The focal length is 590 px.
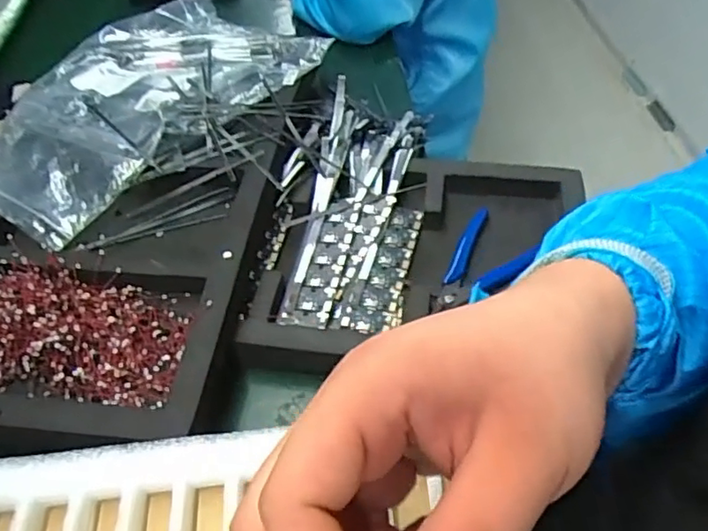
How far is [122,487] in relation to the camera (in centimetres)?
29.7

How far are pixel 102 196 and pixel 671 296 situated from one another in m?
0.409

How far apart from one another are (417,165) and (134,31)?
334mm

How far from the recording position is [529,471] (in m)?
0.157

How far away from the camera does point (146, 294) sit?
0.429m

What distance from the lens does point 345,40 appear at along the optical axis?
74.4 cm

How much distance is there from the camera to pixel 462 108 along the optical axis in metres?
1.042

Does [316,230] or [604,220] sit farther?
[316,230]

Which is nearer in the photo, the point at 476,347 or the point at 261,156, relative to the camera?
the point at 476,347

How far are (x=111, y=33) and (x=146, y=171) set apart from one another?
0.226m

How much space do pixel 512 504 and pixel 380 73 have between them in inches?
25.02

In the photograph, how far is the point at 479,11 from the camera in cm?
93.3

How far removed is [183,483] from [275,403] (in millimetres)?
127

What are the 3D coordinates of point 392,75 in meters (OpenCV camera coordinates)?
(0.046, -0.230, 0.719)

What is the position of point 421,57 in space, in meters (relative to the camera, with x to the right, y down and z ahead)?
(0.105, -0.324, 0.925)

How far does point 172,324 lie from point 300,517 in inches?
11.24

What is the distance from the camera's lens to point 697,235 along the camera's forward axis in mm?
275

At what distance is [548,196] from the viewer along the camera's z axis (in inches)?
20.57

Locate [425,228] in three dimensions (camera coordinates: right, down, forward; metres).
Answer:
(0.061, -0.032, 0.509)

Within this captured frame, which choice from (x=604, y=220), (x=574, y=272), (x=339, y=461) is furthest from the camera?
(x=604, y=220)

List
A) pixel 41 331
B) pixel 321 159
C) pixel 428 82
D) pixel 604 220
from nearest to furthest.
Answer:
pixel 604 220, pixel 41 331, pixel 321 159, pixel 428 82

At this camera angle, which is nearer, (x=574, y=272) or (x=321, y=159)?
(x=574, y=272)

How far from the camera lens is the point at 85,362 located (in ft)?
1.269
